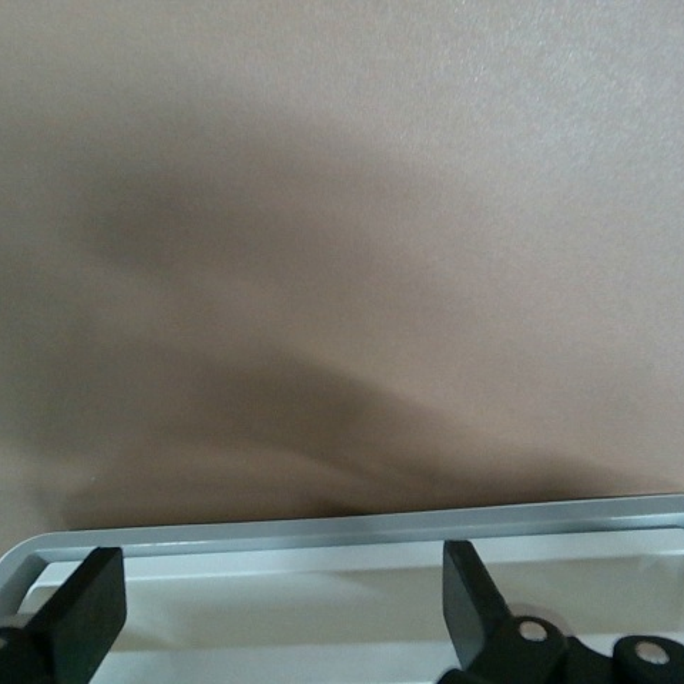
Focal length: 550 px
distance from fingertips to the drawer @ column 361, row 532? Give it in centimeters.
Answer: roughly 5.4 cm
